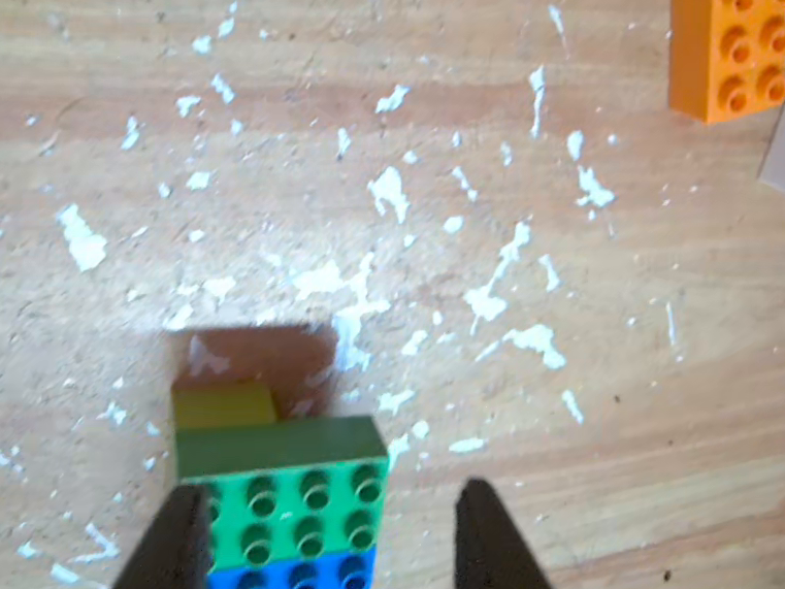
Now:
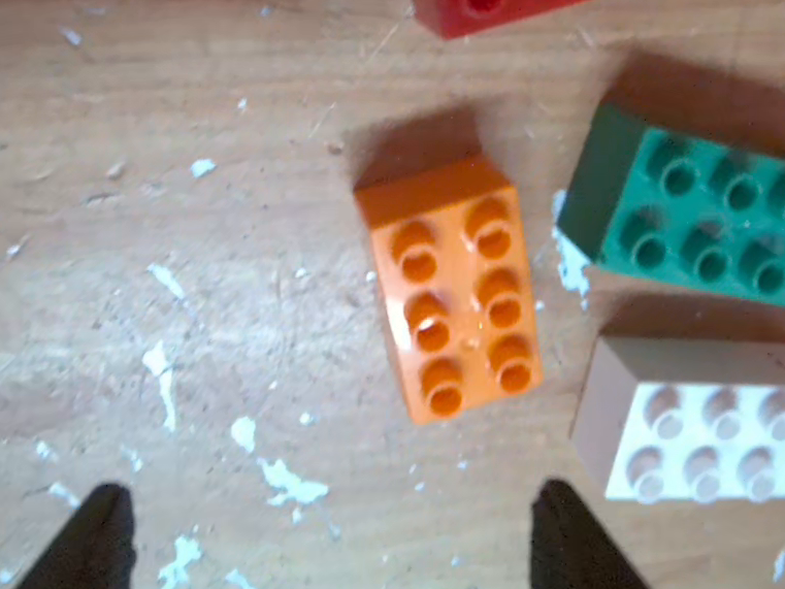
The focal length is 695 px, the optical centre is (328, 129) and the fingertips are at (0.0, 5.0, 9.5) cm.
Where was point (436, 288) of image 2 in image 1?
[745, 21]
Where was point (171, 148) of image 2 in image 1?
out of view
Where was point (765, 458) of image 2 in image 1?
out of view
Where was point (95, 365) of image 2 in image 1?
[501, 77]
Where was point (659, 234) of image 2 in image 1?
out of view
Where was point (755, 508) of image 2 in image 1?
out of view
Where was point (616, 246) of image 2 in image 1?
out of view
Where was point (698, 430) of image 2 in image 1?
out of view
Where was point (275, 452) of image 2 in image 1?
[589, 162]
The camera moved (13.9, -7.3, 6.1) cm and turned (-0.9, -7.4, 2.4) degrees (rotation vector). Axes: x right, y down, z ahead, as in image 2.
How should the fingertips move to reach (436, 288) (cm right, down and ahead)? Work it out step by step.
Same point in image 1: (745, 21)
Lens distortion: small
Without the rotation = (745, 21) rotated by (0.9, 7.4, -2.4) degrees = (874, -22)
Parallax in x = 874 - 436 = 438 px
Pixels from centre = 874 - 328 = 546 px
Depth = (focal length * move right - pixels from centre * move ahead) / parallax = (695 * 13.9 - 546 * 6.1) / 438 = (9660.5 - 3330.6) / 438 = 6329.9 / 438 = 14.5 cm
Right of the camera ~ 2.3 cm
Down from the camera ~ 3.1 cm
Offset = (right, down, depth) - fingertips = (2.3, 3.1, 14.5) - (0.0, 5.0, 9.5) = (2.3, -1.9, 5.0) cm
Between the fingers? no
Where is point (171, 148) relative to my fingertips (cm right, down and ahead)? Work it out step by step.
Same point in image 1: out of view, so can't triangulate
Depth by eye ~ 14.7 cm
Right of the camera = (x - centre x) * depth / focal length = (171 - 328) * 14.7 / 695 = -3.3 cm
Down from the camera = (y - centre y) * depth / focal length = (148 - 129) * 14.7 / 695 = 0.4 cm
Offset = (right, down, depth) - fingertips = (-3.3, 0.4, 14.7) - (0.0, 5.0, 9.5) = (-3.3, -4.6, 5.2) cm
Between the fingers? no
